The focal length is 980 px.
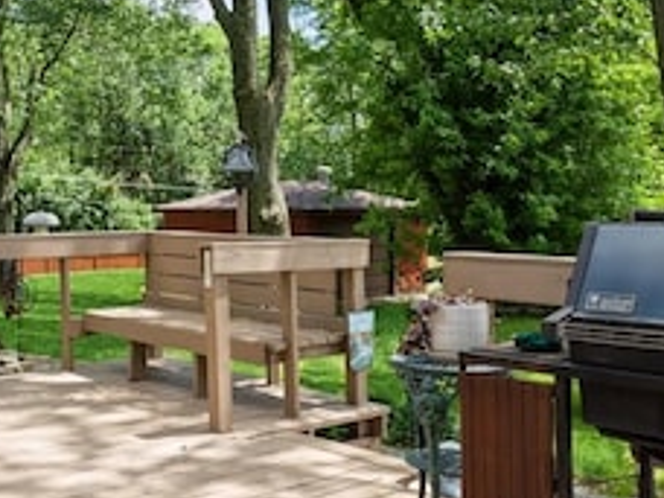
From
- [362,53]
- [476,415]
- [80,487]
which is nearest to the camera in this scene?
[476,415]

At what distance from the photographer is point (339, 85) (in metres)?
11.2

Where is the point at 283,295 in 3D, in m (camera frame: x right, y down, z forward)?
(-0.26, 0.23, 4.93)

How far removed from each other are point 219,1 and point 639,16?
14.5 ft

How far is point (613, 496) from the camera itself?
4692 mm

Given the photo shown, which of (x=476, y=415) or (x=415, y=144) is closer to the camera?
(x=476, y=415)

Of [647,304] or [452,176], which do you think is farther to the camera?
[452,176]

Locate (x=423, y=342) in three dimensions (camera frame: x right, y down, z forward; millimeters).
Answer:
(279, 301, 3364)

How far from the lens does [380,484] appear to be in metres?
4.04

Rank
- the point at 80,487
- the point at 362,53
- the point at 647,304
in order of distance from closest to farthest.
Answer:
the point at 647,304 < the point at 80,487 < the point at 362,53

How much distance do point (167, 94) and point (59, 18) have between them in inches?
367

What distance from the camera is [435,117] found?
33.6ft

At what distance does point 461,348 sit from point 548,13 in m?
8.29

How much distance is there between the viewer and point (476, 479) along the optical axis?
9.51 feet

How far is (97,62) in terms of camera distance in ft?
53.4

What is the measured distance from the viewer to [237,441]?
15.2 ft

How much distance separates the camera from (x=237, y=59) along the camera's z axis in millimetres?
9084

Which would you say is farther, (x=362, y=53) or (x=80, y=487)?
(x=362, y=53)

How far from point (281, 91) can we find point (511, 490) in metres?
6.76

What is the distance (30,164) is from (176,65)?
7.82 meters

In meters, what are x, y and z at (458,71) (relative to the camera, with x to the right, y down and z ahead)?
(1.23, -1.82, 10.39)

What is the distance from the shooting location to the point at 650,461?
292 centimetres

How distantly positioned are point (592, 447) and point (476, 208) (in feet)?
14.7
